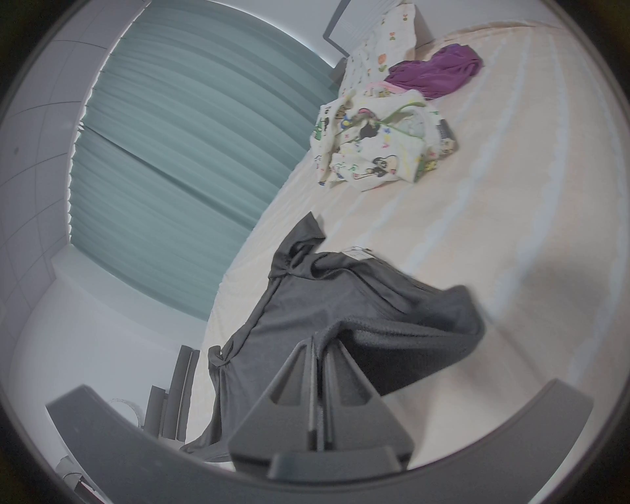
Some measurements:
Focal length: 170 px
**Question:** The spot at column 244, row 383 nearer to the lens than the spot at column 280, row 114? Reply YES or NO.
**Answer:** YES.

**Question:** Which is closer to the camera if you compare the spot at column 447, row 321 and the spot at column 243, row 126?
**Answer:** The spot at column 447, row 321.

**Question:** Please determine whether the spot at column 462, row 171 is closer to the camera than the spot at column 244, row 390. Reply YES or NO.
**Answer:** YES.

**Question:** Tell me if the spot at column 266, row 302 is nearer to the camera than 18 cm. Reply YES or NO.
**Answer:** NO.

